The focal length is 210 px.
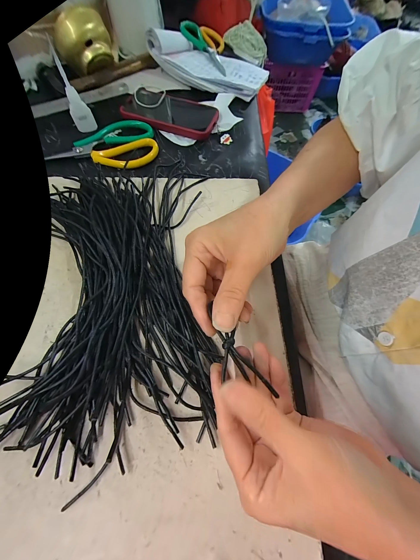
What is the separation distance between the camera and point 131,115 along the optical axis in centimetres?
36.7

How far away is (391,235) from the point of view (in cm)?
19.0

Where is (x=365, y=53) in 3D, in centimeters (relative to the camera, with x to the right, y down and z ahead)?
(16.2, -23.6, 22.1)

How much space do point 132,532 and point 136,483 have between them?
2.9 centimetres

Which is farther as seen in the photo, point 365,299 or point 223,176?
point 223,176

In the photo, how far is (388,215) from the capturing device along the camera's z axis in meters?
0.190

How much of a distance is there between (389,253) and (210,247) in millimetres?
166

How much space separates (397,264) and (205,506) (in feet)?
0.849

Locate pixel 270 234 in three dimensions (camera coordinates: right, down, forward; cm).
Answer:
(4.6, -3.4, 16.1)

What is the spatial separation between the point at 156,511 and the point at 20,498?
0.105 m

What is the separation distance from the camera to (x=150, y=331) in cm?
21.2

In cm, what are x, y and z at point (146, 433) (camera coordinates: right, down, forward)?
(-5.4, 13.2, 18.2)

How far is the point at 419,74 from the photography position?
18.0 centimetres

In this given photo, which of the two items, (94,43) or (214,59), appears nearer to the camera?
(94,43)

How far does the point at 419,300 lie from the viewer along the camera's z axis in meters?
0.178

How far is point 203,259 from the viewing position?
0.167 meters

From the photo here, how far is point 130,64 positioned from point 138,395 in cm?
59.0

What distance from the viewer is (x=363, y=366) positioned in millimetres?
222

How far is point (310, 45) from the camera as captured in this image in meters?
1.423

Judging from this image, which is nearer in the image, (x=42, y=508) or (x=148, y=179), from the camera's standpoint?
(x=42, y=508)

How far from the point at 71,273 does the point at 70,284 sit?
0.53 inches

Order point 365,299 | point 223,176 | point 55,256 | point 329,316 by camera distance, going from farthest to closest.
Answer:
1. point 223,176
2. point 329,316
3. point 55,256
4. point 365,299

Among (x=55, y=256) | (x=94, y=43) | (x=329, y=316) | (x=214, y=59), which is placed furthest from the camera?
(x=214, y=59)
